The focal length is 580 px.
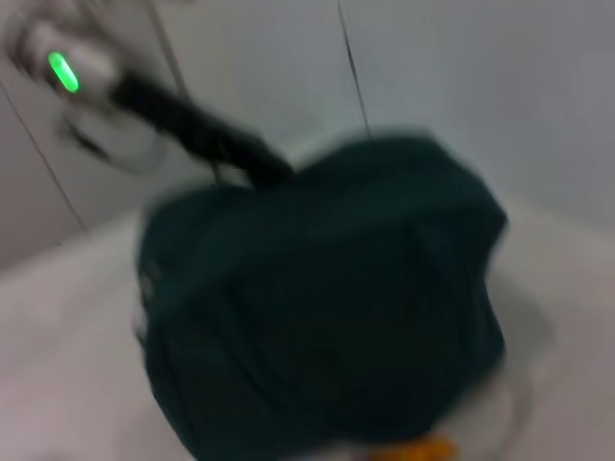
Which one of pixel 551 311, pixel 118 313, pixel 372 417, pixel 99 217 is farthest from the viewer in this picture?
pixel 99 217

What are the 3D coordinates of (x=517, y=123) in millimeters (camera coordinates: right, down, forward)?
(188, -101, 542)

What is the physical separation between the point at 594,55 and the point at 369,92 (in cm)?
27.9

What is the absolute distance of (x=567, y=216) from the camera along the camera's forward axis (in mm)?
547

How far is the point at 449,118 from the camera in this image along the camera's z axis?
60.8cm

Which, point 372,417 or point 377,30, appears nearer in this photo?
point 372,417

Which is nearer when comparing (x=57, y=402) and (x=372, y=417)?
(x=372, y=417)

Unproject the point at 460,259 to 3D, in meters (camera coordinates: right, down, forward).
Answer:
(0.084, 0.016, 0.332)

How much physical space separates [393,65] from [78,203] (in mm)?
878

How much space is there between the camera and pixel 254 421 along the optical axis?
0.36 metres

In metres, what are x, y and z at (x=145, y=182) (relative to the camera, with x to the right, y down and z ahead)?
(-0.373, -0.110, 1.292)

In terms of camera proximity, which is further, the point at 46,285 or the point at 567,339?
the point at 46,285

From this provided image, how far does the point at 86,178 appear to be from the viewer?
1247 mm

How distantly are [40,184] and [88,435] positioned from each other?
0.87 meters

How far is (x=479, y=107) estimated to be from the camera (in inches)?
22.31

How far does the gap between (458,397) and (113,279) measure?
18.62 inches

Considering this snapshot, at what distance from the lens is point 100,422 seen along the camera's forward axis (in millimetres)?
502

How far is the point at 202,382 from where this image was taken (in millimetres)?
341

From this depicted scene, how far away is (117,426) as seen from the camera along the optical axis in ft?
1.61

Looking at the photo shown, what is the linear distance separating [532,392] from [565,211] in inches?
7.92

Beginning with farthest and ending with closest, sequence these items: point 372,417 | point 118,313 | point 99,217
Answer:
1. point 99,217
2. point 118,313
3. point 372,417

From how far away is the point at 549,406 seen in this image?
0.40 meters

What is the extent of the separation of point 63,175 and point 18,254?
0.665 ft
